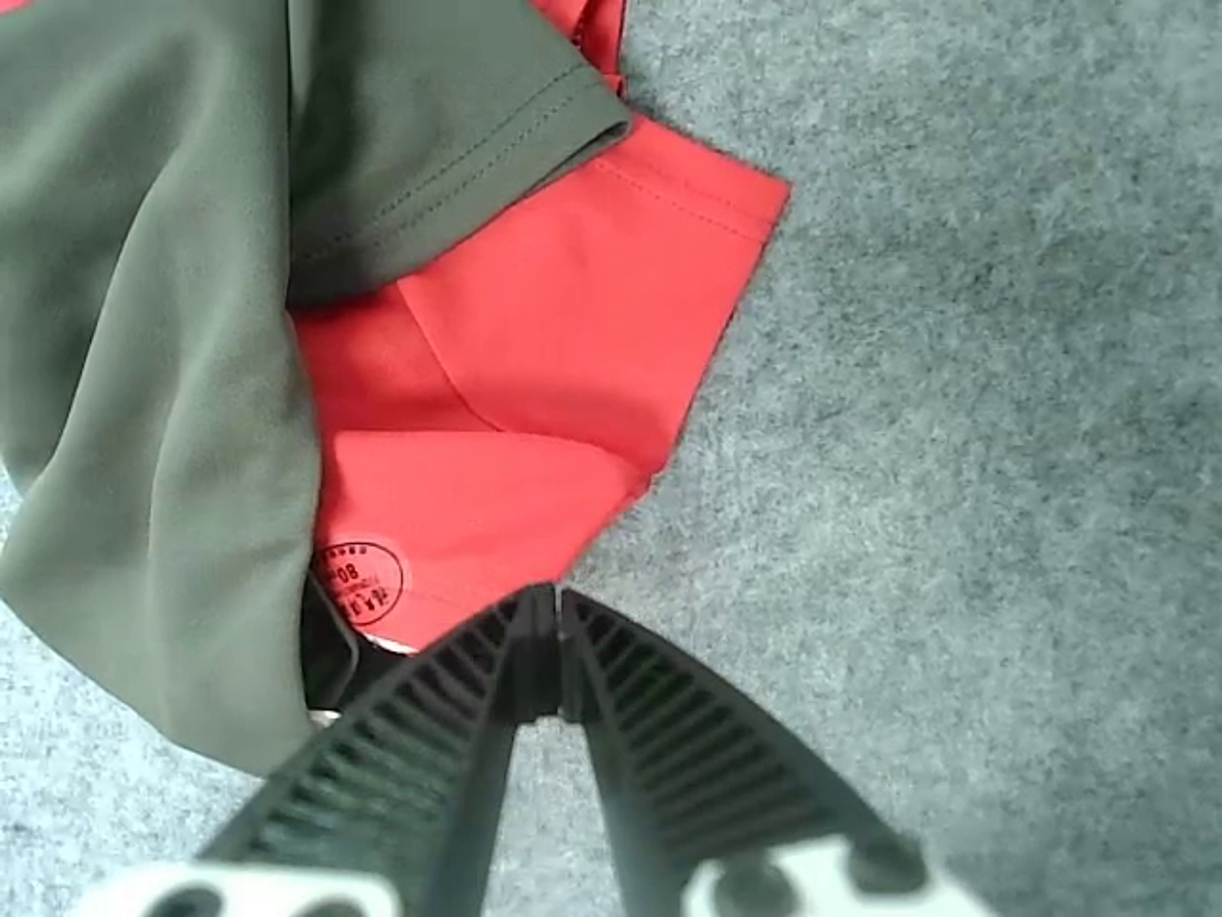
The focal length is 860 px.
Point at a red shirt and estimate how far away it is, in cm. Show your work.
Location: (556, 365)
Edges: (321, 512), (761, 251)
Span in the image = sqrt((761 - 321)**2 + (512 - 251)**2) = 512 px
Real span ~ 13.5 cm
Depth = focal length * real span / span in the image = 860 * 13.5 / 512 = 22.7 cm
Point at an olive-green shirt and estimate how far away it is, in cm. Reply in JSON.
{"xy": [155, 325], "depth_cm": 20.5}
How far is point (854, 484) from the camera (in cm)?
24.4
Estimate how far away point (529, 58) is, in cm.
21.7
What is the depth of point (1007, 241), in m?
0.232
